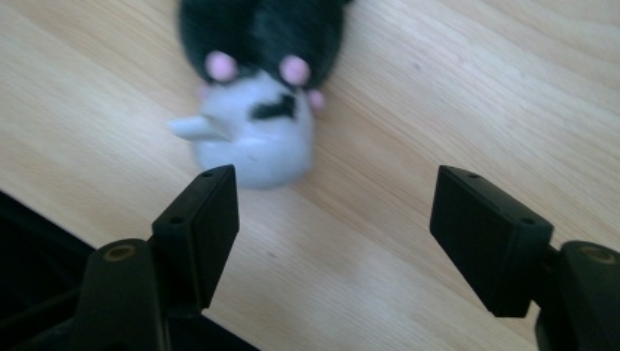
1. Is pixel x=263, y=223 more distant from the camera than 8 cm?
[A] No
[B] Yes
B
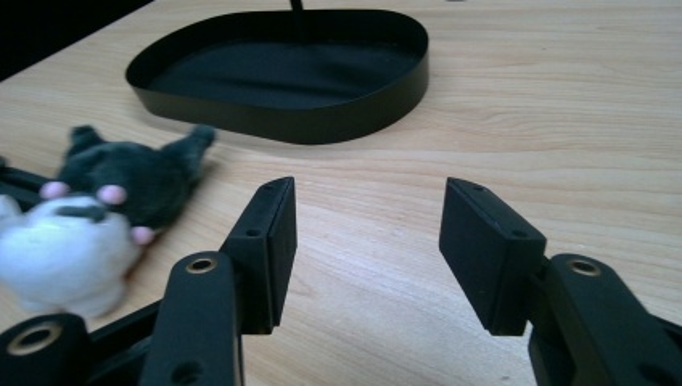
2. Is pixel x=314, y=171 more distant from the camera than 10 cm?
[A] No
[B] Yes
B
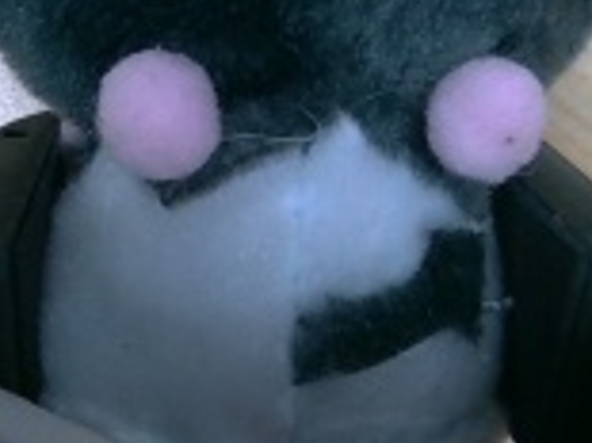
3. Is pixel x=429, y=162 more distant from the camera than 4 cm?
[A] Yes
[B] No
A
